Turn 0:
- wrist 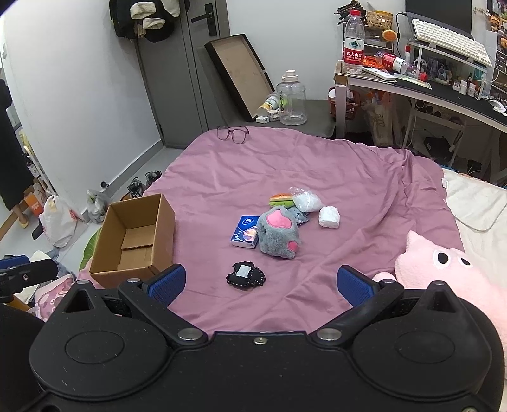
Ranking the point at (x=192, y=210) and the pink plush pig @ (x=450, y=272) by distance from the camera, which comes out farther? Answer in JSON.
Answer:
{"value": "point at (x=192, y=210)"}
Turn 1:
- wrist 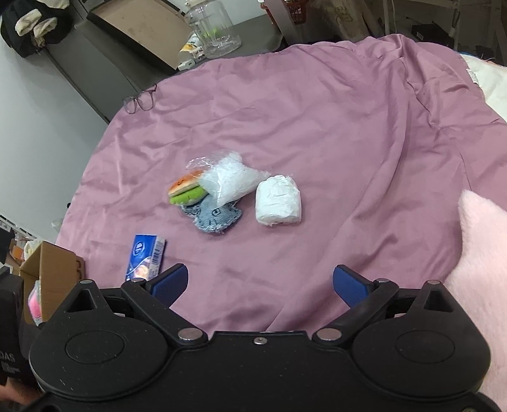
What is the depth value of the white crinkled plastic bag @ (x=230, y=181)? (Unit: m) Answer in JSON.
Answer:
{"value_m": 0.231}
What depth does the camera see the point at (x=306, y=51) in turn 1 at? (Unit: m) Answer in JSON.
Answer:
{"value_m": 0.367}
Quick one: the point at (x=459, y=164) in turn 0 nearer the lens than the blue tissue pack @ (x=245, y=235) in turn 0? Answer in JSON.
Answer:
{"value": false}
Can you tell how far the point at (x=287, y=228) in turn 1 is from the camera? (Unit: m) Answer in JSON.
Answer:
{"value_m": 0.228}
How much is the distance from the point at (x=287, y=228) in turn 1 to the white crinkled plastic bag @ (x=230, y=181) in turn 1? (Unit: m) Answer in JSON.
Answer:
{"value_m": 0.073}
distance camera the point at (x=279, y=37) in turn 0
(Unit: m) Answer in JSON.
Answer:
{"value_m": 0.983}
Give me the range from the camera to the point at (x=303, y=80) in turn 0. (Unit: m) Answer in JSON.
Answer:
{"value_m": 1.117}
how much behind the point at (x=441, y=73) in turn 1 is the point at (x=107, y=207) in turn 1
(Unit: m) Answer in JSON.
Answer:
{"value_m": 0.129}
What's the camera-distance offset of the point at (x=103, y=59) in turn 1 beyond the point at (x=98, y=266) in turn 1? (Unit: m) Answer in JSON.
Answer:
{"value_m": 0.588}
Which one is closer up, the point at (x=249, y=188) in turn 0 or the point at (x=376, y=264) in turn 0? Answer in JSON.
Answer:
{"value": "point at (x=376, y=264) in turn 0"}
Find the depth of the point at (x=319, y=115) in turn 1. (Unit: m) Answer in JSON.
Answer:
{"value_m": 0.289}
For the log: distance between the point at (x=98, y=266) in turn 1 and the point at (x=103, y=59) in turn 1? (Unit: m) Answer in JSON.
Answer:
{"value_m": 1.263}
